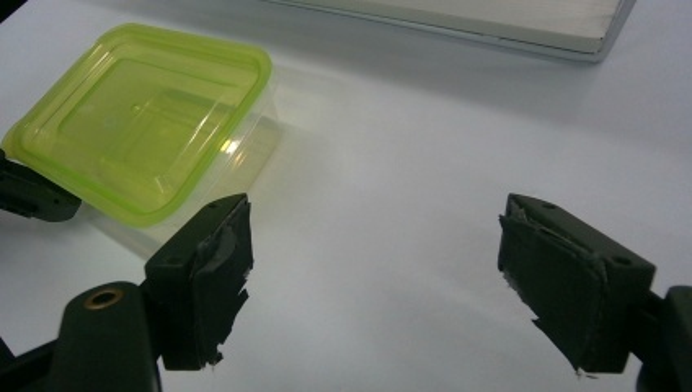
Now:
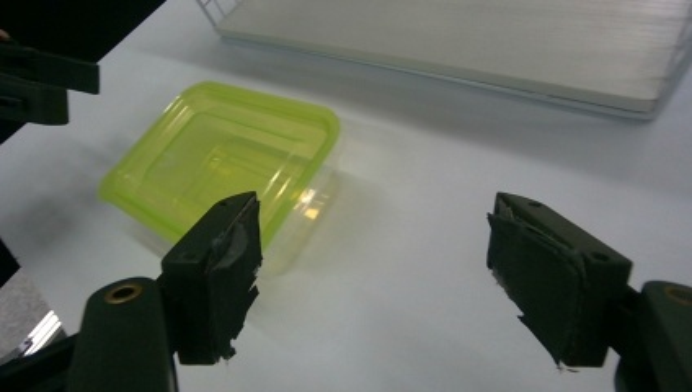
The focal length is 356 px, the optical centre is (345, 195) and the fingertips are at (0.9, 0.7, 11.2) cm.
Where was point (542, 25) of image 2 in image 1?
out of view
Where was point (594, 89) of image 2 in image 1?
[544, 28]
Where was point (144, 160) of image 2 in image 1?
[58, 113]
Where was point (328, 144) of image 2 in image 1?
[257, 88]
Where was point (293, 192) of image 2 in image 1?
[217, 139]
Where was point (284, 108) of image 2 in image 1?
[212, 50]
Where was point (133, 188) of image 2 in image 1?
[47, 145]
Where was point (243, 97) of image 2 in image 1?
[168, 39]
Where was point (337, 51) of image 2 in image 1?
out of view
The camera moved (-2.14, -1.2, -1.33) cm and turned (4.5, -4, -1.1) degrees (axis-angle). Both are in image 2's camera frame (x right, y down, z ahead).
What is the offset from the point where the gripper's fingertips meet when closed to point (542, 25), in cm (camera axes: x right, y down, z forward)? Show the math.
Same point in image 1: out of view, so can't triangulate
Depth ≈ 24.2 cm
Right of the camera ≈ 13.6 cm
Down from the camera ≈ -11.7 cm
Offset = (right, down, depth) − fingertips = (13.6, -11.7, 24.2) − (0.9, 0.7, 11.2) = (12.7, -12.4, 13.0) cm
Is that point where the fingertips would close? no
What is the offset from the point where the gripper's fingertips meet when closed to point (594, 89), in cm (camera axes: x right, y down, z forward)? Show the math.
Same point in image 1: (544, 28)
Lens distortion: small
Corrected for the turn = (544, 28) rotated by (-4.5, 4, 1.1) degrees = (574, 59)
Shift in y = 59 − 89 = -30 px
Pixels from centre = 59 − 195 = -136 px
Depth = (focal length × move down − pixels from centre × move ahead) / shift = (356 × (-1.2) − (-136) × (-1.33)) / (-30) = (-427.2 − 180.88) / (-30) = -608.08 / (-30) = 20.3 cm
Right of the camera ≈ 14.4 cm
Down from the camera ≈ -6.1 cm
Offset = (right, down, depth) − fingertips = (14.4, -6.1, 20.3) − (0.9, 0.7, 11.2) = (13.5, -6.8, 9.1) cm
Is that point where the fingertips would close? no
